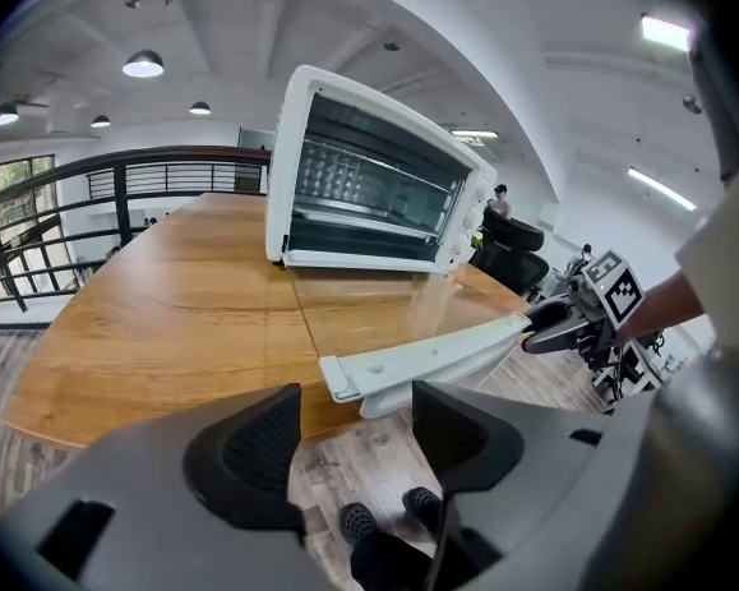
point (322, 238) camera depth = 12.0 inches
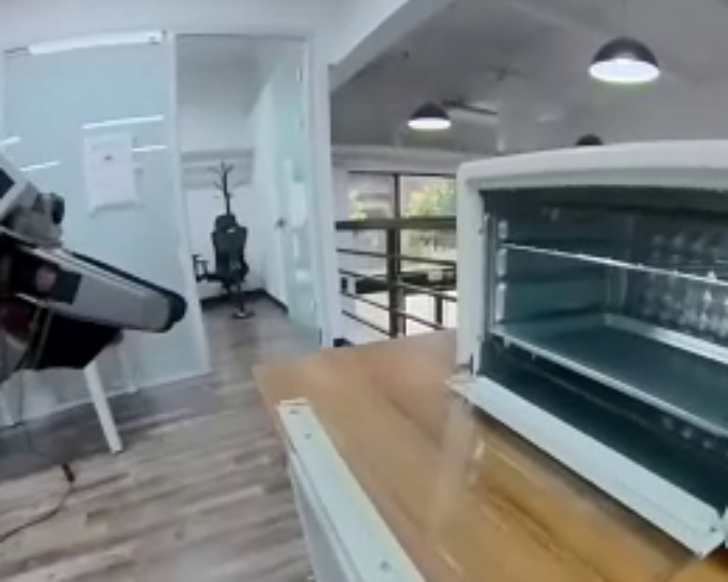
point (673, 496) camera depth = 8.8 inches
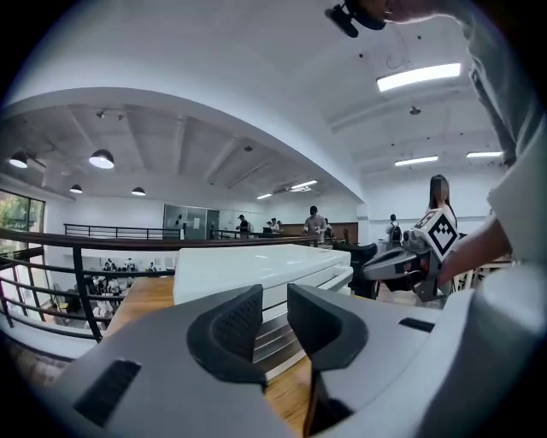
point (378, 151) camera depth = 116.7 inches
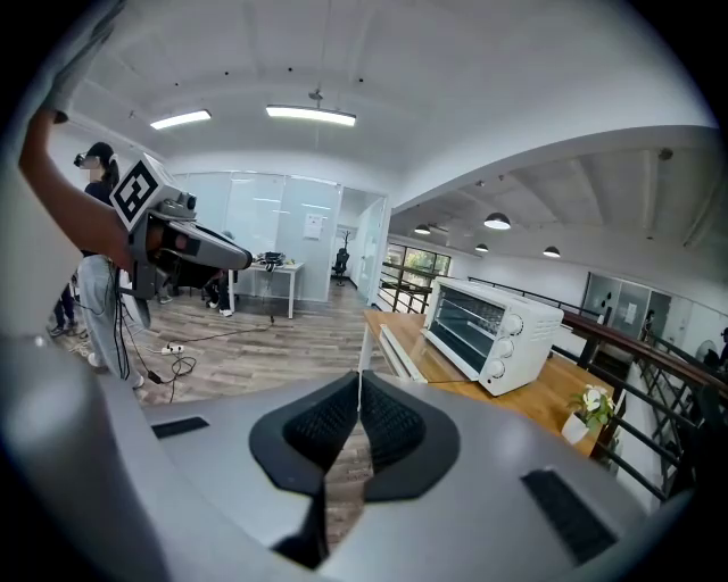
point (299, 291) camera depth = 131.3 inches
